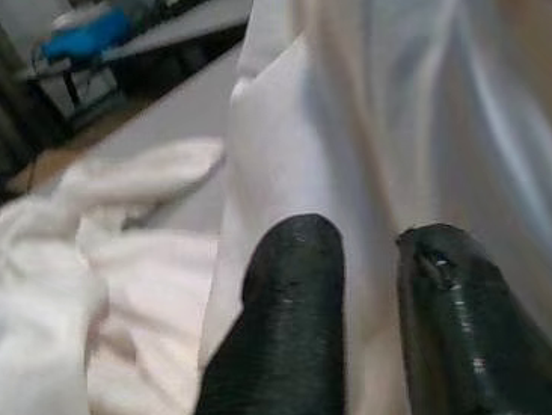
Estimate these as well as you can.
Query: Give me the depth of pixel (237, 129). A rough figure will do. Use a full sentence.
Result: In camera coordinates, pixel (237, 129) has a depth of 0.15 metres.
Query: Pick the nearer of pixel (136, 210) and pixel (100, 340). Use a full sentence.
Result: Measured from the camera, the closer of pixel (136, 210) and pixel (100, 340) is pixel (100, 340).
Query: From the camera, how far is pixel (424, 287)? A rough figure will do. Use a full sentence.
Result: From the look of it, pixel (424, 287) is 0.08 metres from the camera.
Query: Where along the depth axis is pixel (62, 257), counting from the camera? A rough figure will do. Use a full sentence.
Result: Pixel (62, 257) is at a depth of 0.39 metres.
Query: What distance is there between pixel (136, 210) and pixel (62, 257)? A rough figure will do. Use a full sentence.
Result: The straight-line distance between pixel (136, 210) and pixel (62, 257) is 0.11 metres.
